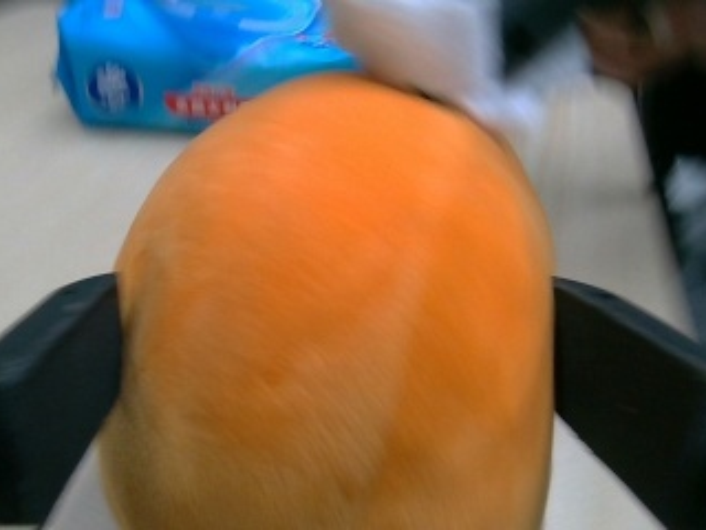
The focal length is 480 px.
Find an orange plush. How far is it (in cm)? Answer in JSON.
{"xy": [334, 270], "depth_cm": 7.2}
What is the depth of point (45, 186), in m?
0.27
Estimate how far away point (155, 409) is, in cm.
7.8
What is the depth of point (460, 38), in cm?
9.1
